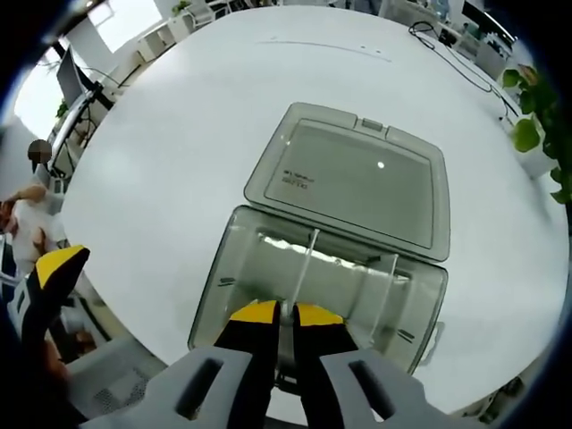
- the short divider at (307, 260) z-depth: 14.9 centimetres
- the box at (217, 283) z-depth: 11.7 centimetres
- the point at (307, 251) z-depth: 14.9 centimetres
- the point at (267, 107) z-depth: 20.3 centimetres
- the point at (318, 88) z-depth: 20.6 centimetres
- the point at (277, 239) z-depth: 15.6 centimetres
